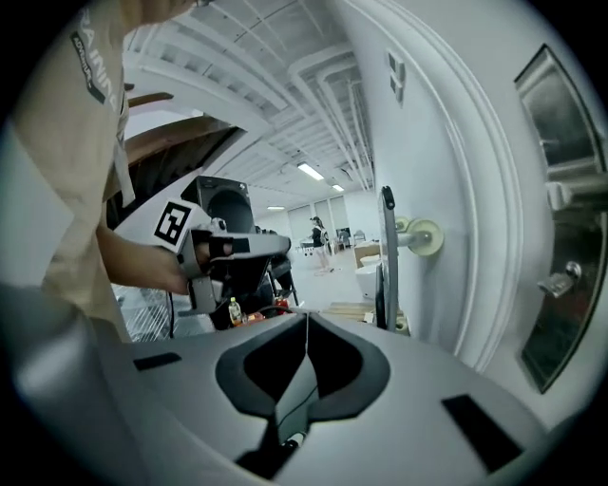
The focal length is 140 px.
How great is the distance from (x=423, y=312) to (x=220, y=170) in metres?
3.111

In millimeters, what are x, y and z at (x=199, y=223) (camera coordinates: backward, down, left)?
(-163, -24, 143)

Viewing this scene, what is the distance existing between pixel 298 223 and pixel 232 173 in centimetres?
276.5

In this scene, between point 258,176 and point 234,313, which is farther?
point 258,176

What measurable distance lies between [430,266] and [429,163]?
0.407m

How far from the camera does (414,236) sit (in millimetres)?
385

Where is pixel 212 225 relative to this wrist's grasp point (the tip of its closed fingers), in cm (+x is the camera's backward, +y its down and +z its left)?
(-7.8, -7.6, 13.1)

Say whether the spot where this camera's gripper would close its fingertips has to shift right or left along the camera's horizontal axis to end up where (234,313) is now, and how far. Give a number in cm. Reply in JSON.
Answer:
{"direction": "left", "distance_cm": 55.0}

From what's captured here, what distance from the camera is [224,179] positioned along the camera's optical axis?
1269mm

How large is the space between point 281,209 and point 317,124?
336.4 centimetres

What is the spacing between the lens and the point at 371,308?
1746 mm

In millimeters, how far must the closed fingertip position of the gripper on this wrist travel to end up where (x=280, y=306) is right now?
1326

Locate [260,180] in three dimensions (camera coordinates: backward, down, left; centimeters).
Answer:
(-336.0, -152.8, 117.7)

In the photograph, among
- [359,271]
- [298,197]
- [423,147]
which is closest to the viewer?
[423,147]

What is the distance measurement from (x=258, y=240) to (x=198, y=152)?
7.153ft

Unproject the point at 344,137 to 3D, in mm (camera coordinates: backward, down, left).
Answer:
(-1812, -1540, -541)

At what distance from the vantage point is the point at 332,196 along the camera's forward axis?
4966 mm

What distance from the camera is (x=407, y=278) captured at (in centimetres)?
105.9

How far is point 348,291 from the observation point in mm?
2522

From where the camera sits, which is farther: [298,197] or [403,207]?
[298,197]

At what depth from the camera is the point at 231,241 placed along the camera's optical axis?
165 mm

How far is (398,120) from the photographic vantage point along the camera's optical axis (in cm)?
47.4

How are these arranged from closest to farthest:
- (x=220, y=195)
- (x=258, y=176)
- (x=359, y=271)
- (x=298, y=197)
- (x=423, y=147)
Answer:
(x=423, y=147) < (x=220, y=195) < (x=359, y=271) < (x=258, y=176) < (x=298, y=197)

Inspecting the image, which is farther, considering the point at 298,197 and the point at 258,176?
the point at 298,197

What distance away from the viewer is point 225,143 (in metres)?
1.660

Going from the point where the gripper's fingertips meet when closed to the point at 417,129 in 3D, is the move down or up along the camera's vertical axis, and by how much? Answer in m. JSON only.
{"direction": "up", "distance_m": 0.428}

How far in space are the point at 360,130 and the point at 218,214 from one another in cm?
207.2
